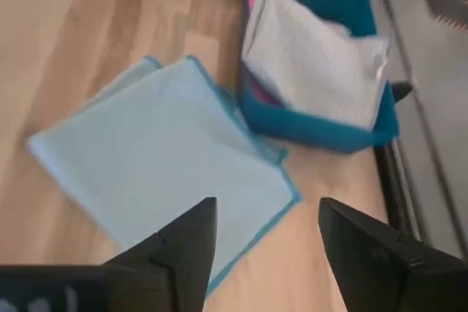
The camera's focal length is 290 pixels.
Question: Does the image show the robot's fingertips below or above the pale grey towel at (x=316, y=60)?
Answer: In the image, the robot's fingertips are below the pale grey towel at (x=316, y=60).

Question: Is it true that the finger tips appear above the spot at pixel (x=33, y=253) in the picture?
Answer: Yes.

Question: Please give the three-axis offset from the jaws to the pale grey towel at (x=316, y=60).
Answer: Roughly 74 millimetres to the right, 47 millimetres up and 248 millimetres forward.

